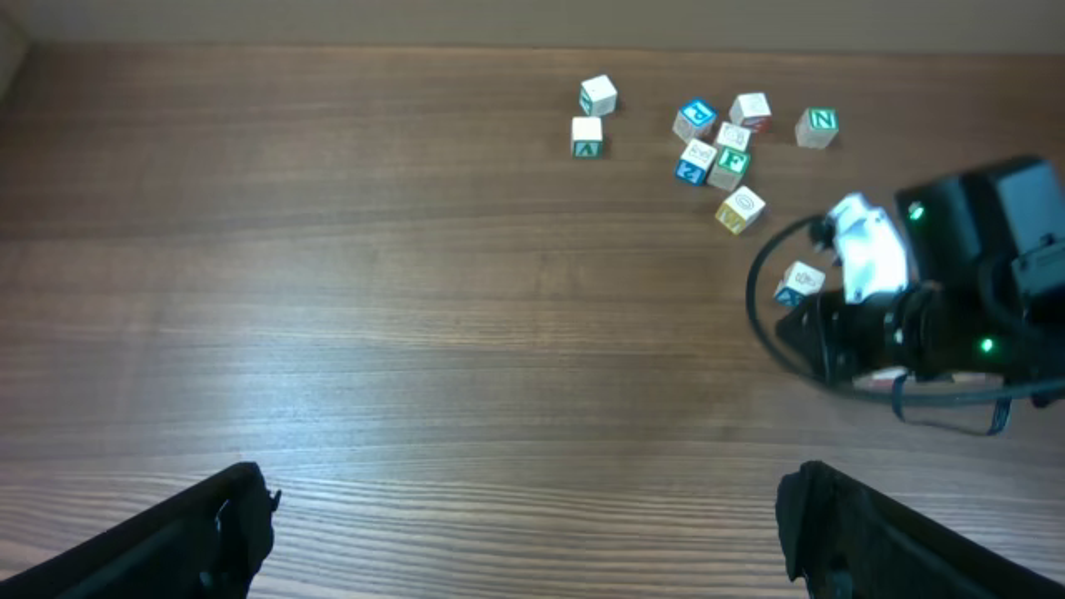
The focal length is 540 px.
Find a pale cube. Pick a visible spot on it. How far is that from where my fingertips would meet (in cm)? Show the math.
Where the fingertips would meet: at (527, 491), depth: about 9.5 cm
Pale cube: at (741, 208), depth: about 52.7 cm
Ahead = object depth - fingertip depth = 52.7 - 9.5 = 43.2 cm
Right of the fingertips: about 20.4 cm
Down from the fingertips: about -12.4 cm
Distance = sqrt(ahead^2 + right^2 + down^2) = sqrt(43.2^2 + 20.4^2 + (-12.4)^2) = 49.4 cm
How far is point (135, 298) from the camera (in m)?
0.525
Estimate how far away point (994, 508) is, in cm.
44.6
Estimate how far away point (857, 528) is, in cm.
7.8
